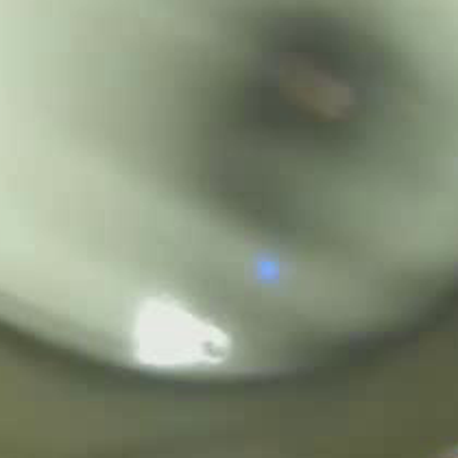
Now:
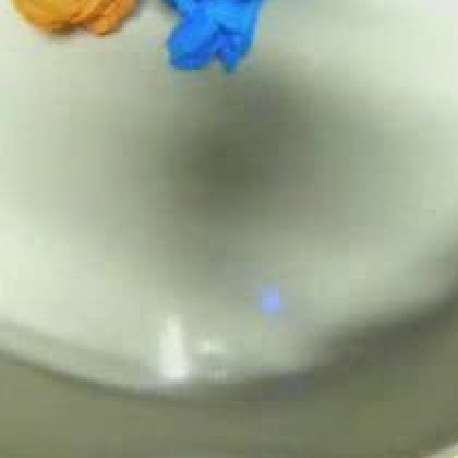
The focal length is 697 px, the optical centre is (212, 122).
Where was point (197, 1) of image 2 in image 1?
moved
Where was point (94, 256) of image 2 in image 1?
moved
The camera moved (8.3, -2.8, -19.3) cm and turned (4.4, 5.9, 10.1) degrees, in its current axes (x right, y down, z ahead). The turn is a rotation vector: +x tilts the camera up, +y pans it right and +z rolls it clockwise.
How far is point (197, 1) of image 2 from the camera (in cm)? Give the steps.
Same point in image 1: it moved, so can't triangulate
Depth ≈ 17.0 cm
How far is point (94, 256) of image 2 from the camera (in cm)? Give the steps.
Same point in image 1: it moved, so can't triangulate
Depth ≈ 15.9 cm
